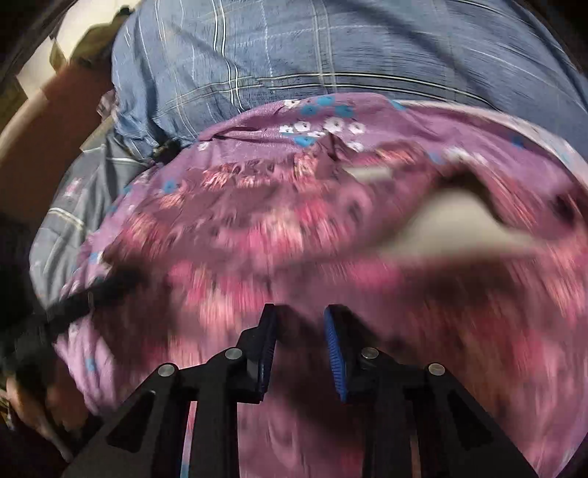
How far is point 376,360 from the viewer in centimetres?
7.3

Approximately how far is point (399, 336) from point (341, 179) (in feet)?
0.407

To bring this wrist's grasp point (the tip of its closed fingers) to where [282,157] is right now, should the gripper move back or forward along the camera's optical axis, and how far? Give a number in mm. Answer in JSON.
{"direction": "forward", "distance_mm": 94}

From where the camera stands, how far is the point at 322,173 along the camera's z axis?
18.4cm

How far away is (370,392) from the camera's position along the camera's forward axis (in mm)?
62

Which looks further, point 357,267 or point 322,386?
point 357,267

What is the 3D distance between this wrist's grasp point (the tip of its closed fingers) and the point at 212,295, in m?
0.060

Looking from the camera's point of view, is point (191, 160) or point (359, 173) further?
point (191, 160)

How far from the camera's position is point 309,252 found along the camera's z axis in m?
0.137

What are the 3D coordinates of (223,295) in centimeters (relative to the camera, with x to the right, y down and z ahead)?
(-4.8, 2.8, 13.9)

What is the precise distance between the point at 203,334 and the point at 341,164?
173 mm

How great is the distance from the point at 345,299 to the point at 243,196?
0.438 feet

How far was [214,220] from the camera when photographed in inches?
7.39

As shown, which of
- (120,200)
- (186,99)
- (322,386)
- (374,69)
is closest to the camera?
(322,386)

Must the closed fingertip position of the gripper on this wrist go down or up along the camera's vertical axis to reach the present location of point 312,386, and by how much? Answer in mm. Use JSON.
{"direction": "down", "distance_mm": 29}

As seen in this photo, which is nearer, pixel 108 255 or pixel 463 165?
pixel 463 165

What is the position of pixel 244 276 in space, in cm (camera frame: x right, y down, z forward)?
(-3.4, 1.5, 14.1)

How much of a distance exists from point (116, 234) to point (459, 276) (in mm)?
453

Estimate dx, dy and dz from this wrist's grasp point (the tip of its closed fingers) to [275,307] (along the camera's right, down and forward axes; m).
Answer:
(-0.014, -0.006, -0.008)

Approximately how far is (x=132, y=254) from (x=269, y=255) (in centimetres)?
15.0

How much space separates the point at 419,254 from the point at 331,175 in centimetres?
9.7

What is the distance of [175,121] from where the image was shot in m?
0.345

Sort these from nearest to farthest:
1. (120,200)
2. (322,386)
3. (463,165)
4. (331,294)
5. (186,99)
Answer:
(322,386) < (331,294) < (463,165) < (186,99) < (120,200)

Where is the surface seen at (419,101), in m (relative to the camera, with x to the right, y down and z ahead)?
(0.137, -0.170, 0.185)

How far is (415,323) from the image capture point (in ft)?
0.343

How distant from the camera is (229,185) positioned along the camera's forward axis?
0.222 metres

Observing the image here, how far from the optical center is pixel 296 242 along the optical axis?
0.143 m
